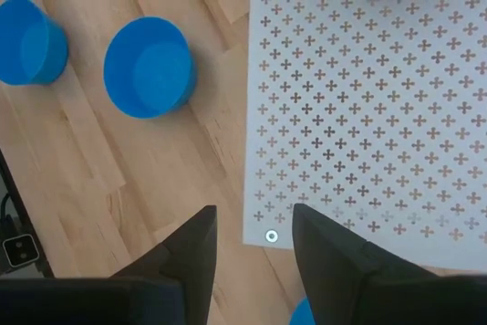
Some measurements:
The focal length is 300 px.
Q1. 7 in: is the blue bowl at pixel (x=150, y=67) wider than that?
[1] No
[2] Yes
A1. 1

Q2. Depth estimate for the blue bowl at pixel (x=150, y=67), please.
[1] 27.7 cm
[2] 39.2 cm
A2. 2

